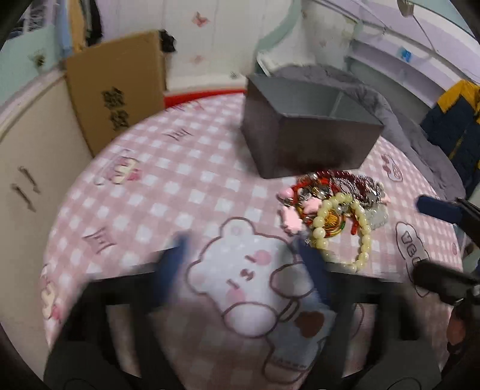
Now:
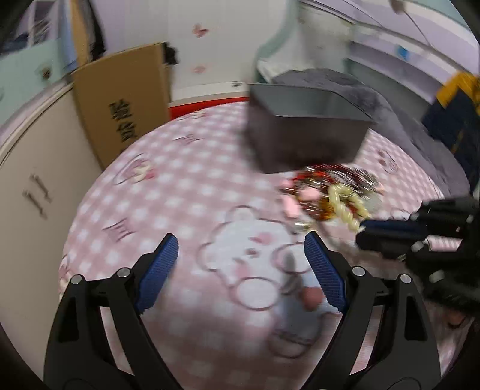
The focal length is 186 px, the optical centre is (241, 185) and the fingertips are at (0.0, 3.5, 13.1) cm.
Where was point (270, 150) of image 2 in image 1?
[270, 152]
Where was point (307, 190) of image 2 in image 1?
[311, 202]
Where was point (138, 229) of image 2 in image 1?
[118, 240]
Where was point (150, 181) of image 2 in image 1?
[133, 183]
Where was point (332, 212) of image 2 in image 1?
[336, 227]
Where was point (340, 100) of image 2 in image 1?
[347, 100]
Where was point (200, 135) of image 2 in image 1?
[192, 131]
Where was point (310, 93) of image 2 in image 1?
[316, 91]
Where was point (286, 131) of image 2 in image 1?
[290, 132]
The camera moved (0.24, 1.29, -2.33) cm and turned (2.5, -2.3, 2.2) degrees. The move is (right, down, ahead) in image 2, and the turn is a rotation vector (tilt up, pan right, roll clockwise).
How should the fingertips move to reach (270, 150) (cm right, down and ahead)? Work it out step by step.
Same point in image 1: (270, 152)
Lens distortion: small
With the camera's turn undone = (270, 152) rotated by (-2.5, 2.3, -2.2) degrees = (276, 159)
Shift in y = 159 - 150 = 9 px, too small to triangulate
Estimated depth ≈ 17.4 cm
Right of the camera = (x - centre x) · depth / focal length = (270 - 241) · 17.4 / 186 = 2.7 cm
Down from the camera = (y - centre y) · depth / focal length = (150 - 185) · 17.4 / 186 = -3.3 cm
From the fingertips = (right, down, depth) - fingertips = (2.7, -3.3, 17.4) - (0.0, 3.5, 13.1) = (2.7, -6.8, 4.3) cm
Between the fingers? no
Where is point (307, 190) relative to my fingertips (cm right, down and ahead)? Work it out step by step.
Same point in image 1: (311, 202)
Lens distortion: small
With the camera's turn undone = (311, 202) rotated by (-2.5, 2.3, -2.2) degrees = (321, 208)
Shift in y = 208 - 190 = 18 px
Pixels from centre = 208 - 185 = 23 px
Depth = (focal length · move down - pixels from centre · move ahead) / shift = (186 · 1.29 - 23 · (-2.33)) / 18 = (239.94 - (-53.59)) / 18 = 293.53 / 18 = 16.3 cm
Right of the camera ≈ 6.1 cm
Down from the camera ≈ 0.5 cm
From the fingertips = (right, down, depth) - fingertips = (6.1, 0.5, 16.3) - (0.0, 3.5, 13.1) = (6.1, -3.0, 3.2) cm
Between the fingers? no
